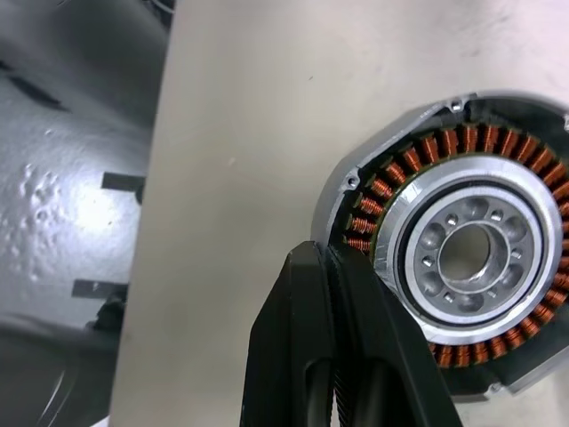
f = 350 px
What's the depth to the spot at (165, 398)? 11.0 centimetres
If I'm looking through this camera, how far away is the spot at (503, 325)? 10.4 centimetres
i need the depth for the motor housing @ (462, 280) 10.7 centimetres
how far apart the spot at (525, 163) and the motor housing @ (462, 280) 3.9 centimetres
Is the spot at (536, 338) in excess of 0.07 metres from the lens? Yes
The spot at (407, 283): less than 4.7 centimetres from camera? No
